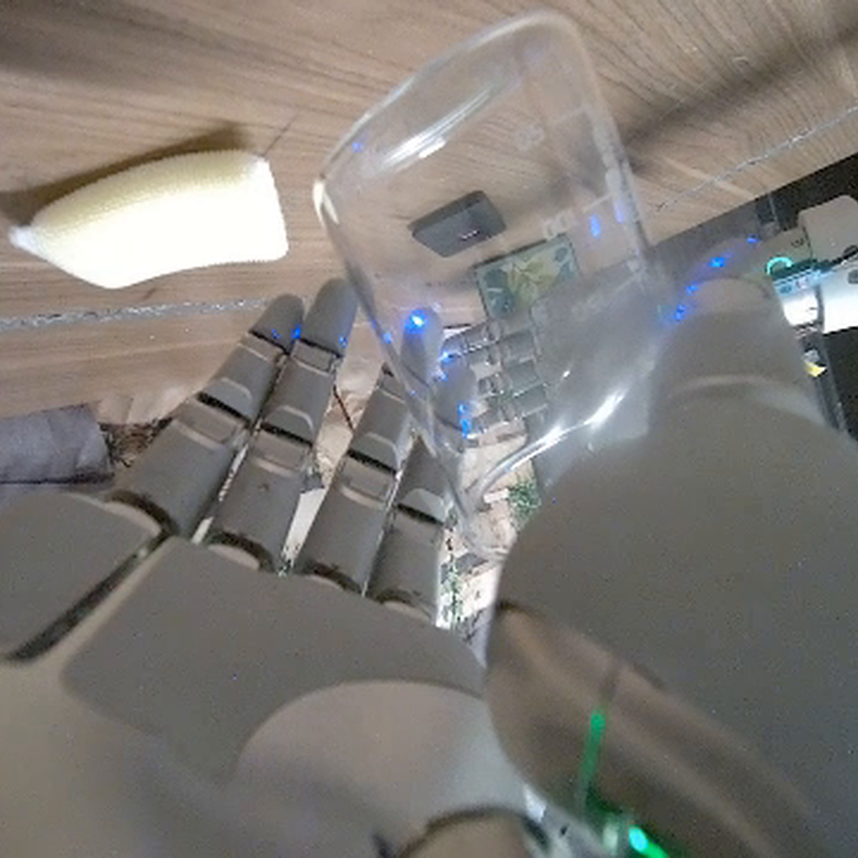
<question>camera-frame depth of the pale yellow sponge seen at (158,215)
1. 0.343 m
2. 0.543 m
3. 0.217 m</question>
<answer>3.</answer>
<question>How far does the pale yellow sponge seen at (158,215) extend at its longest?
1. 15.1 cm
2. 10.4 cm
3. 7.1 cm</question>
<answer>2.</answer>
